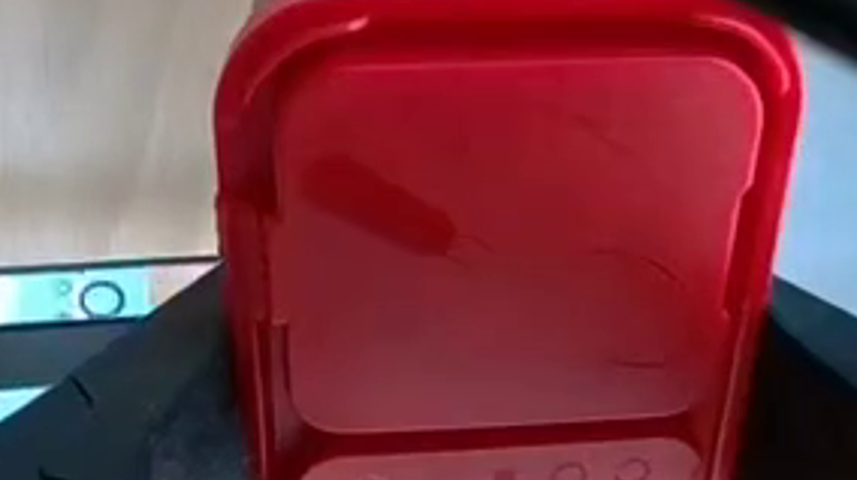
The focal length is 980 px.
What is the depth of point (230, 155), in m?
0.073
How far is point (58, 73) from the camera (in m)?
0.168
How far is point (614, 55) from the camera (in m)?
0.072
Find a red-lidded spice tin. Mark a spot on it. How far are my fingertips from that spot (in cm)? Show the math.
Where the fingertips would meet: at (485, 295), depth ≈ 10.9 cm
Red-lidded spice tin: at (487, 348), depth ≈ 8.0 cm
Ahead = object depth - fingertip depth = 8.0 - 10.9 = -2.9 cm
Right of the fingertips ≈ -0.3 cm
Down from the fingertips ≈ -0.1 cm
Distance = √(ahead² + right² + down²) = √((-2.9)² + (-0.3)² + (-0.1)²) = 2.9 cm
